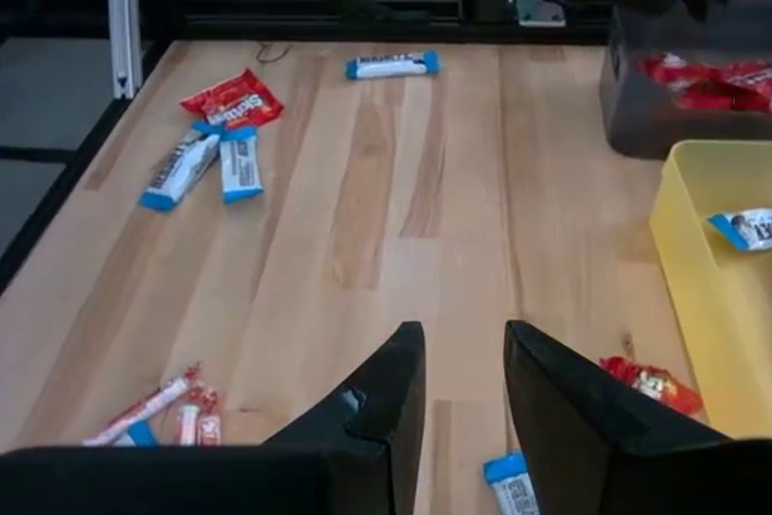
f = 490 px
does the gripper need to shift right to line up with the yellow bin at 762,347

Yes

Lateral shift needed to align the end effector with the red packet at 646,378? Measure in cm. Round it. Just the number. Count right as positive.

+12

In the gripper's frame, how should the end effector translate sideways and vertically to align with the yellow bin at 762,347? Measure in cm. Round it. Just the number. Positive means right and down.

+21, +11

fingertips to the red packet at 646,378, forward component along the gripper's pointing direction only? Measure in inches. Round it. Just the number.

6

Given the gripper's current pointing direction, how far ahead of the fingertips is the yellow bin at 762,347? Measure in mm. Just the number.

183

